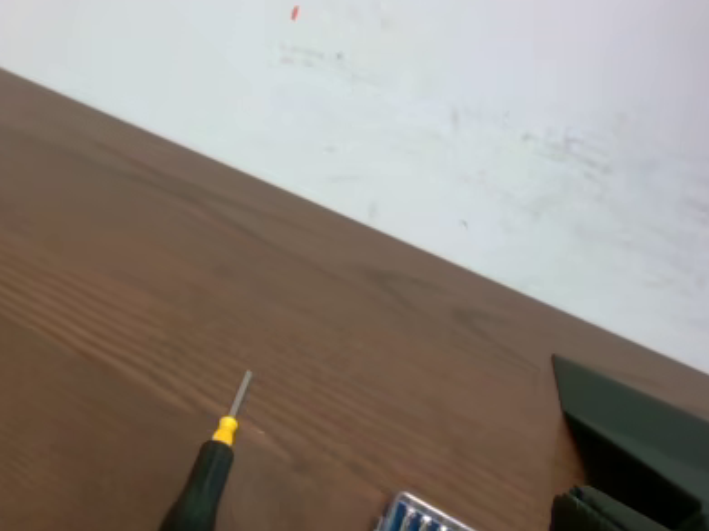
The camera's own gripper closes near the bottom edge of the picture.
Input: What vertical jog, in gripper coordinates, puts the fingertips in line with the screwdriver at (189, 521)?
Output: down: 126mm
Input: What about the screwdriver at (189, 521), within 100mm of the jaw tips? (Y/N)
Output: N
